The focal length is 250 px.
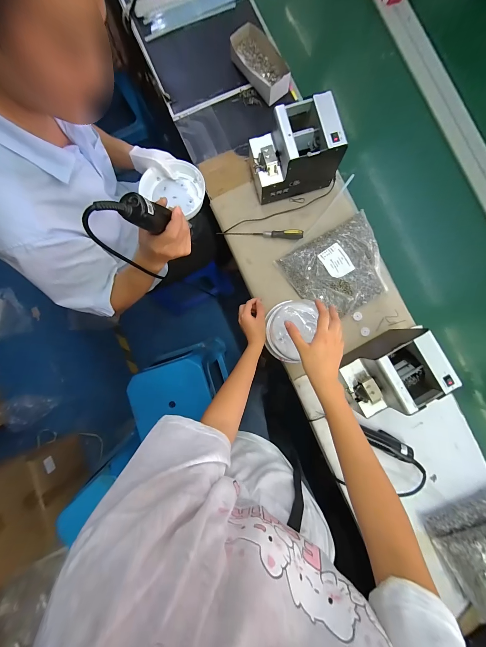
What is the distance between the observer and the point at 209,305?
1456 millimetres

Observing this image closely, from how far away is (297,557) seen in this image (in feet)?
0.911

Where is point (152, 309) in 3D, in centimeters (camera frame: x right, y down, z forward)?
(-51.4, -8.2, 140.5)

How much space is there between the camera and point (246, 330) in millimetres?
583

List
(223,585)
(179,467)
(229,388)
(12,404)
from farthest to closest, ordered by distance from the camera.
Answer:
(12,404) → (229,388) → (179,467) → (223,585)

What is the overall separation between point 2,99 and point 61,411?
5.080 ft

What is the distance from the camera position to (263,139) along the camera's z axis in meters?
0.558

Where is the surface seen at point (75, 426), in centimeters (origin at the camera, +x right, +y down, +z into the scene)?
(-99.3, 60.8, 146.1)

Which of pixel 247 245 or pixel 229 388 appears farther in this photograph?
pixel 247 245

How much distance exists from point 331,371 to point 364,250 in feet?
1.175

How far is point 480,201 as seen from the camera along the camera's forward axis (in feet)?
2.099

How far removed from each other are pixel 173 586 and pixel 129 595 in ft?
0.097

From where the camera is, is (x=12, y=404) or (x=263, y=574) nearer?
(x=263, y=574)

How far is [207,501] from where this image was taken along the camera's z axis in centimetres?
24.4

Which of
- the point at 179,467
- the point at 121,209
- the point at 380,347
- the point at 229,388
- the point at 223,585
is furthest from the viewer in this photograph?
the point at 380,347

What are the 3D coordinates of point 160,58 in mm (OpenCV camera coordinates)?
(-220, -708, 660)

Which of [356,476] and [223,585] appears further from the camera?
[356,476]

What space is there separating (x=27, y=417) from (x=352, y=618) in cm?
176.5

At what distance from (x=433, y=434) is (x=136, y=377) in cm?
90.4

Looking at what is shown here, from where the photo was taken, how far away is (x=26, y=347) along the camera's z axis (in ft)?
4.539

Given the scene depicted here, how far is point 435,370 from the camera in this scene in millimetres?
476

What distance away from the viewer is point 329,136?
499 millimetres

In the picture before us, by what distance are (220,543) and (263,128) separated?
837 millimetres
